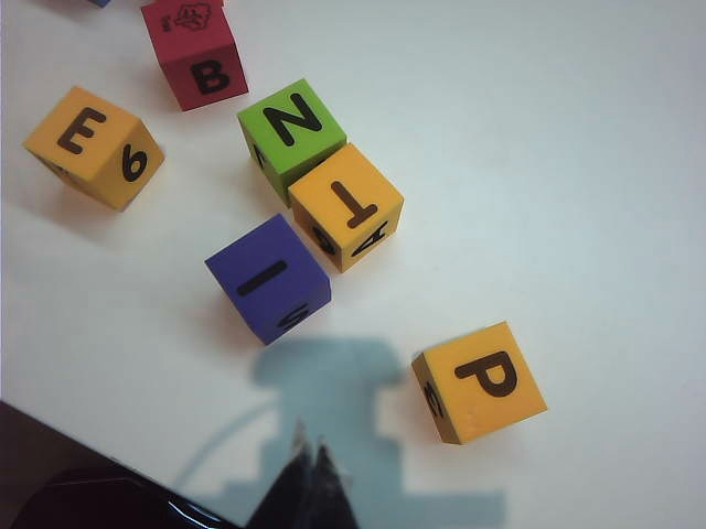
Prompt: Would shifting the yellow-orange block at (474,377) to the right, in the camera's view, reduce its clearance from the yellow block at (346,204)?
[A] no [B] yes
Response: A

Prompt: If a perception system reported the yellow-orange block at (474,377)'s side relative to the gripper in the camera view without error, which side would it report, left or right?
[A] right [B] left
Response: A

